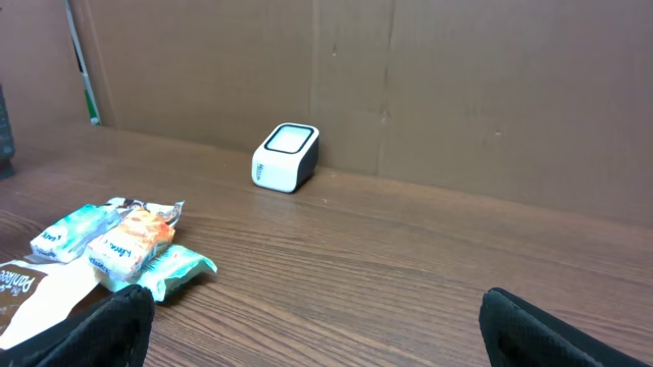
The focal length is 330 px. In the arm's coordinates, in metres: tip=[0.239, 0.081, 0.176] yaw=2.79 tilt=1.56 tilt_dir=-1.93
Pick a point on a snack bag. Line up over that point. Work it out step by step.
Snack bag: at (59, 243)
Spot straight below the gripper: below the image
Gap right in the image ≈ -0.268 m
Gap up in the image ≈ 0.207 m
Image right, in the arm's axes = (cos(yaw), sin(yaw)) = (cos(2.79), sin(2.79)) = (-0.939, 0.344)
Image up, in the arm's axes = (-sin(yaw), cos(yaw)) = (-0.344, -0.939)
Move = gap right · image right + gap up · image up = -0.268 · (-0.939, 0.344) + 0.207 · (-0.344, -0.939) = (0.180, -0.287) m
New position = tip + move = (0.239, 0.081) + (0.180, -0.287) = (0.419, -0.206) m
Distance to move = √(0.180² + (-0.287)²) = 0.339 m
Lined up before moving (within 0.02 m)? 0.339 ≥ 0.02, so no
